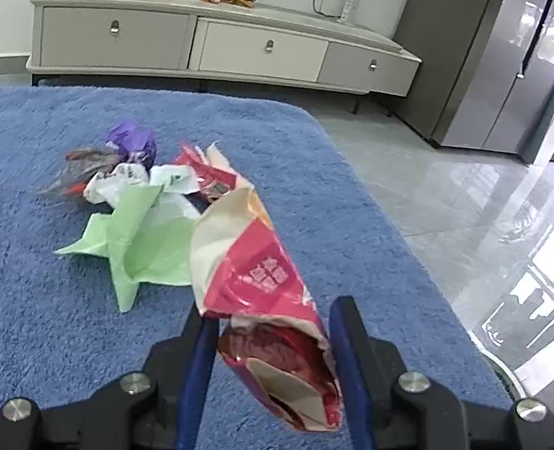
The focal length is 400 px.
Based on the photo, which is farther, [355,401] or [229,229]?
[229,229]

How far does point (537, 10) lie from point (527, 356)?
5.557 ft

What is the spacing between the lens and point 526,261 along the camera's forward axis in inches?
54.28

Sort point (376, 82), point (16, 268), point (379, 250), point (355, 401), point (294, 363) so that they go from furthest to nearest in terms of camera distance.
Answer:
point (376, 82)
point (379, 250)
point (16, 268)
point (294, 363)
point (355, 401)

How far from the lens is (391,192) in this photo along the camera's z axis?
1.46 metres

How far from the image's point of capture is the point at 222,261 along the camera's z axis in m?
0.11

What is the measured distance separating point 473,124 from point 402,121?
1.322ft

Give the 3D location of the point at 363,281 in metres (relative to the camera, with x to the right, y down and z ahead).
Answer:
(0.070, 0.046, 0.321)

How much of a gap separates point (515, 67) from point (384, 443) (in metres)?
2.26

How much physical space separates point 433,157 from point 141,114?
5.657ft

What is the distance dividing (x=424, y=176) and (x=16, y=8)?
6.272 ft

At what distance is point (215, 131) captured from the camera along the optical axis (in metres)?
0.44

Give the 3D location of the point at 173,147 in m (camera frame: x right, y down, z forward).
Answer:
(-0.106, -0.079, 0.396)

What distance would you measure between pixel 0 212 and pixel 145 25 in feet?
4.24

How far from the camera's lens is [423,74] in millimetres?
1934

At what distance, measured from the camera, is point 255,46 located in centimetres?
154.7

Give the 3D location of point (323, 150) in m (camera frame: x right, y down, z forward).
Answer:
(0.057, -0.090, 0.479)

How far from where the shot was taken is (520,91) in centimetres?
190.0

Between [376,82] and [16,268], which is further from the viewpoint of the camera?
[376,82]

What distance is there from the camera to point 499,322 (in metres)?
1.06

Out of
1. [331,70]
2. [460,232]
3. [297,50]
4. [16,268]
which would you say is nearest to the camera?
[16,268]

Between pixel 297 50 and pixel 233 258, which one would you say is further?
pixel 297 50

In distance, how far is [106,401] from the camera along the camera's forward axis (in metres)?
0.07
